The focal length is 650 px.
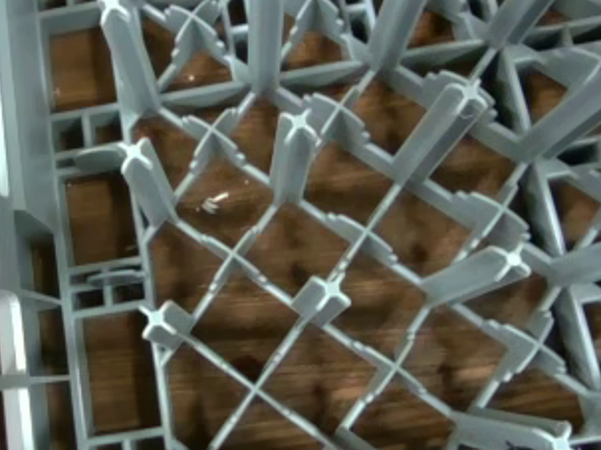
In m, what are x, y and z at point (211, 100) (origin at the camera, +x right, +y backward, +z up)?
(-0.041, -0.292, 0.057)

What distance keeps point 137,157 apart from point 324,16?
0.131 meters

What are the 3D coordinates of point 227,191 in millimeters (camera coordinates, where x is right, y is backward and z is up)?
(-34, -292, 15)

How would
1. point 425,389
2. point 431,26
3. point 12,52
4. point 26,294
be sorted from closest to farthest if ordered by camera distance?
point 26,294
point 12,52
point 425,389
point 431,26

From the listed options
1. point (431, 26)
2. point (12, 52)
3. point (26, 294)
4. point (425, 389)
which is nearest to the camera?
point (26, 294)

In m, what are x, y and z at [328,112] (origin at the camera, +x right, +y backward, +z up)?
(0.010, -0.273, 0.047)

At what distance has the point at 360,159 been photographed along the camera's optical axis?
29.7 centimetres

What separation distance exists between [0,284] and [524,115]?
0.222 m

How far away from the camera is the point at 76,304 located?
0.264m

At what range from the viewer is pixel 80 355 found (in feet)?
0.855

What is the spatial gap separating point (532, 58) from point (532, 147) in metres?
0.043

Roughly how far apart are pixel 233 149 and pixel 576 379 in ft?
0.541

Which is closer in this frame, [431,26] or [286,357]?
[286,357]

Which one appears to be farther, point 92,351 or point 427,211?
point 427,211

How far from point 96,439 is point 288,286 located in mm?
103

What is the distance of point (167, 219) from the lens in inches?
10.21

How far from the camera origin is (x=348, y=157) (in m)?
0.300

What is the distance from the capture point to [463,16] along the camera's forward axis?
300 millimetres

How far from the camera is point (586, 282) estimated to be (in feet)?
0.912

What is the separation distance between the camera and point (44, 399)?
0.234 meters

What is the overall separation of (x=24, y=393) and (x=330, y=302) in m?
0.107

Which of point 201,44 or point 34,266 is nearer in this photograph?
point 34,266

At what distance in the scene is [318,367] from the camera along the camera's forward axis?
276 mm
